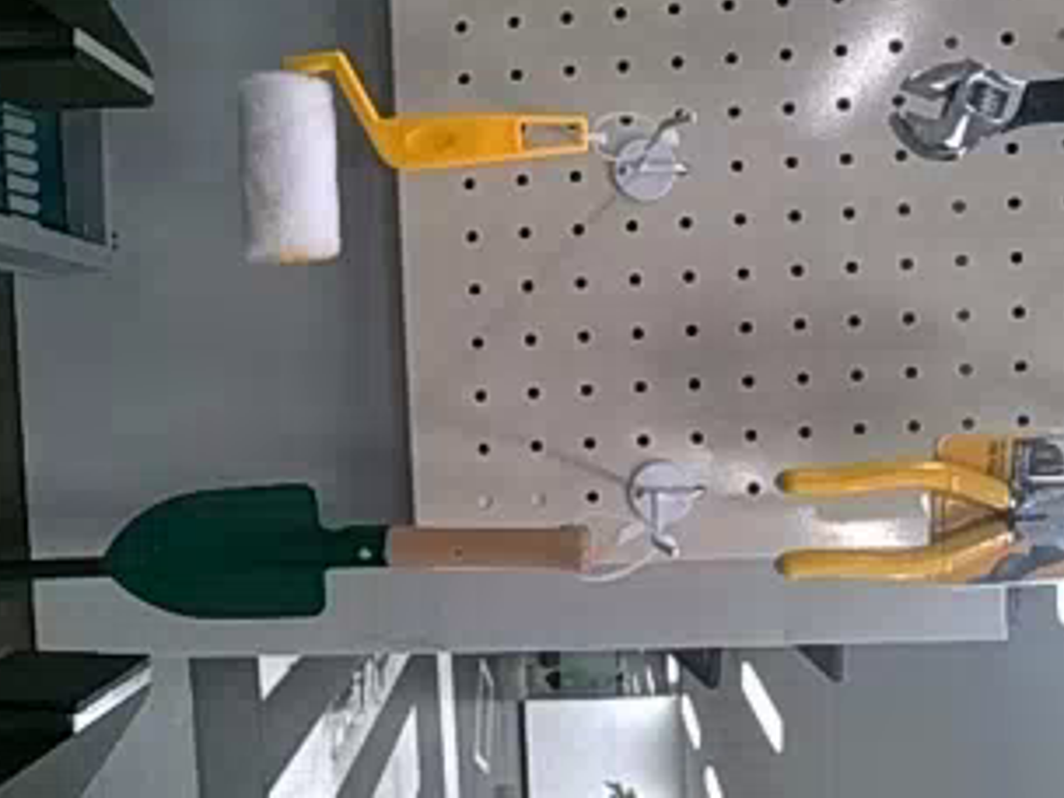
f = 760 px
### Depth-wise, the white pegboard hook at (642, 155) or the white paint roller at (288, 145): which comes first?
Closer: the white paint roller

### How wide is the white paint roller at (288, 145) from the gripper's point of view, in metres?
0.039 m, roughly.

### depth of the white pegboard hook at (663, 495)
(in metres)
The depth is 0.407 m.

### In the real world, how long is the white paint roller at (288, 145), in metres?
I make the white paint roller at (288, 145) about 0.080 m.

